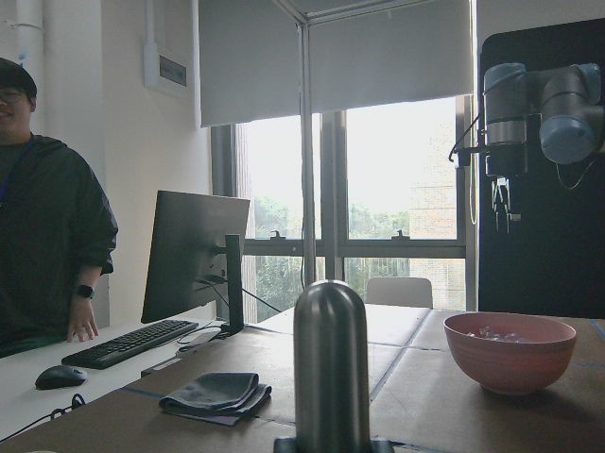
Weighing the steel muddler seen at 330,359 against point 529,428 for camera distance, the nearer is the steel muddler seen at 330,359.
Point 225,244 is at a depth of one hundred thirty-six centimetres.
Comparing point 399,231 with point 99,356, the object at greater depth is point 399,231.
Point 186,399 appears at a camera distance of sixty-five centimetres.
